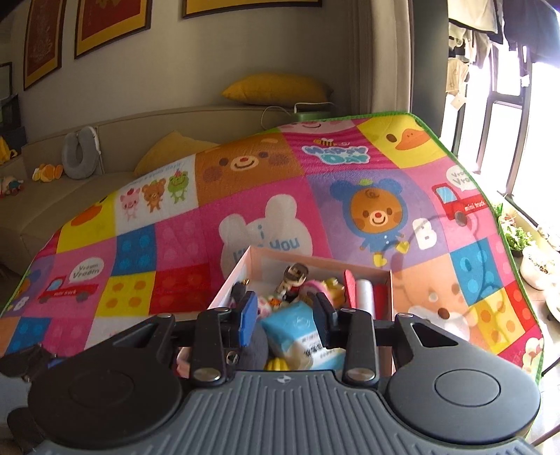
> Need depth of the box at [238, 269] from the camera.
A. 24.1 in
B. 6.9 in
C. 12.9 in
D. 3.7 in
C
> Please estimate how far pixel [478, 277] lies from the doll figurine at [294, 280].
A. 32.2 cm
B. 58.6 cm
A
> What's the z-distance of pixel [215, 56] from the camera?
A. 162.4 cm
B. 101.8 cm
B
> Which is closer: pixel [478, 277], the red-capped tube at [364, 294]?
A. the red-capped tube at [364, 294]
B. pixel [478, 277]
A
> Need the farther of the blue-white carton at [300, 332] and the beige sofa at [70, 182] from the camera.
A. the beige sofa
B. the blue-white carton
A
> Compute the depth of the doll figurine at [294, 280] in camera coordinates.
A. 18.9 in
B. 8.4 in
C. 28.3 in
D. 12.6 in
D
